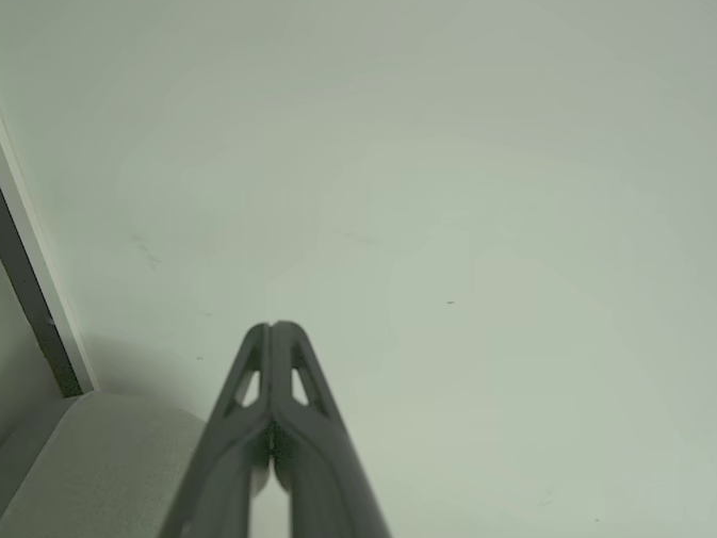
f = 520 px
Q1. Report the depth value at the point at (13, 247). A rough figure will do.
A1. It's about 62 centimetres away.

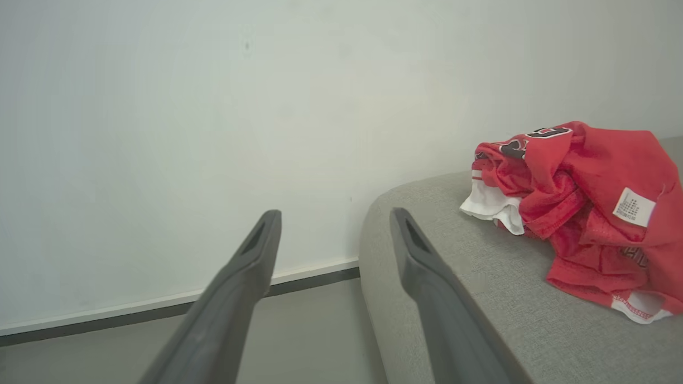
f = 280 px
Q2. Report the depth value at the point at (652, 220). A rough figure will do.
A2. It's about 21 centimetres away.

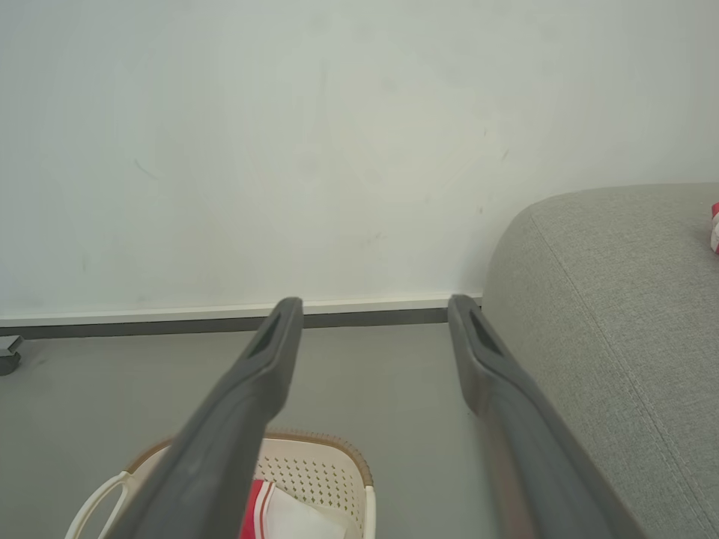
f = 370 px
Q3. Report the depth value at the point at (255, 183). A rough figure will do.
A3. It's about 62 centimetres away.

